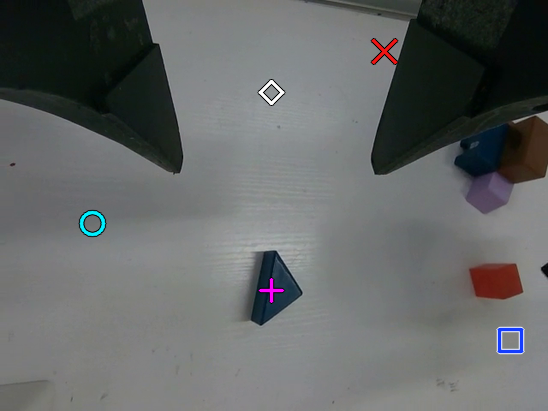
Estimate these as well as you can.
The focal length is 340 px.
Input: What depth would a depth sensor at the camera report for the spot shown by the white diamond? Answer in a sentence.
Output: That's 31.2 cm.
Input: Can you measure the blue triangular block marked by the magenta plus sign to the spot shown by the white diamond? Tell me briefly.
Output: Roughly 17.9 cm.
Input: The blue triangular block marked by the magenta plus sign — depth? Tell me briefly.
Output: About 25.2 cm.
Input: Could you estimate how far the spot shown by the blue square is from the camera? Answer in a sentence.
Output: It's about 34.6 cm away.
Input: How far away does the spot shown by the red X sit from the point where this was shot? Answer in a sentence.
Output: The camera is 36.0 cm from the spot shown by the red X.
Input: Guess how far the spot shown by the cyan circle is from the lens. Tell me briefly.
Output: 25.0 cm, roughly.
